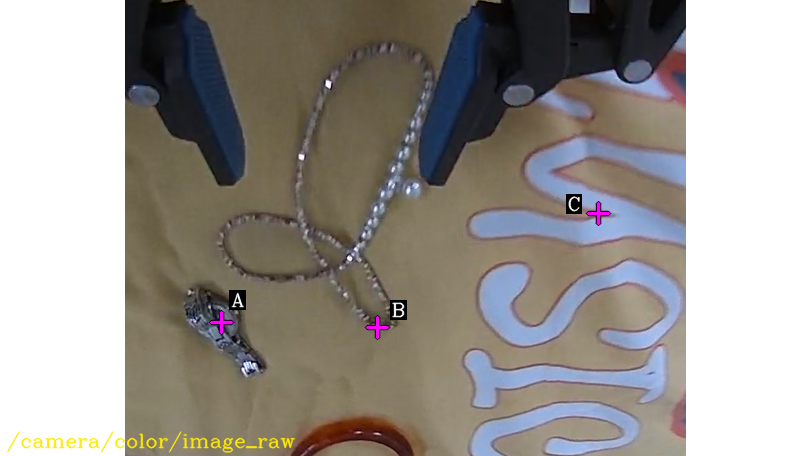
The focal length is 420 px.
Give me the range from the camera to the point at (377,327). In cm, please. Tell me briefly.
It's 18.3 cm away.

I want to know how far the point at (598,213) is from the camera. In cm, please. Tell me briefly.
16.1 cm or so.

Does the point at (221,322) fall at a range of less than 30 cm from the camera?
Yes

